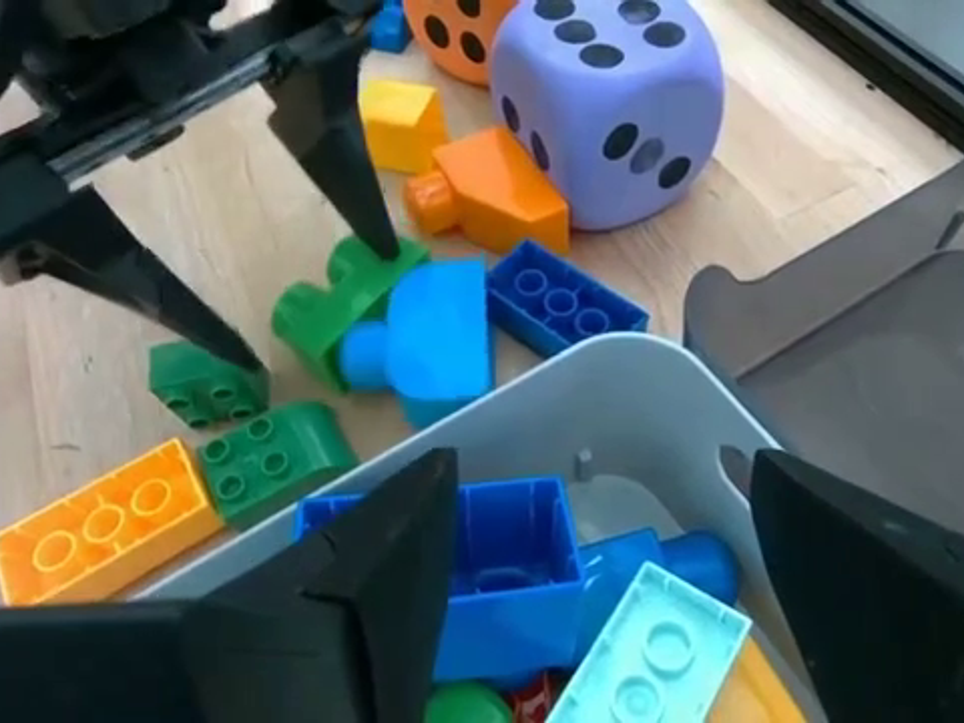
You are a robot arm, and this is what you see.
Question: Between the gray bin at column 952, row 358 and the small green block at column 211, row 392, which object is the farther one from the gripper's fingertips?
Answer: the gray bin

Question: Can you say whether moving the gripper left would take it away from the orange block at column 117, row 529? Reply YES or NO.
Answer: NO

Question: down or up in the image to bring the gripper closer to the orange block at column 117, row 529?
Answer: down

